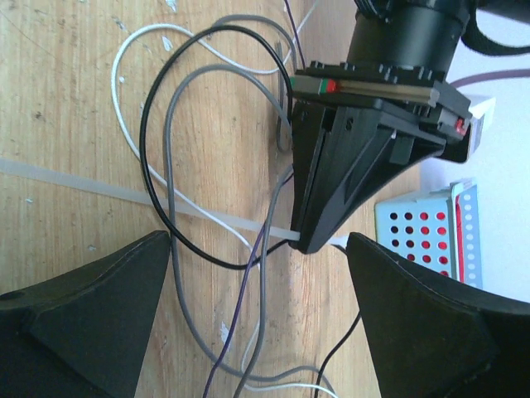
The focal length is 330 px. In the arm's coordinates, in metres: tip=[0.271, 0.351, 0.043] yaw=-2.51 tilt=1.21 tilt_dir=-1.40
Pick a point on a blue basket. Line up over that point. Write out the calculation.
Blue basket: pixel (431, 228)
Spot straight below the gripper: (200, 240)
Error right in the picture ≈ 0.252 m
Error up in the picture ≈ 0.010 m
Picture right, in the arm's axes = (cos(yaw), sin(yaw)) = (cos(-2.51), sin(-2.51)) = (-0.807, -0.590)
Picture up, in the arm's axes = (-sin(yaw), cos(yaw)) = (0.590, -0.807)
Move = error right · picture right + error up · picture up = 0.252 · (-0.807, -0.590) + 0.010 · (0.590, -0.807) = (-0.197, -0.157) m
New position = tip + move = (0.271, 0.351) + (-0.197, -0.157) = (0.074, 0.194) m
Length of the move = √((-0.197)² + (-0.157)²) = 0.252 m
Lined up before moving (within 0.02 m)? 0.252 ≥ 0.02, so no
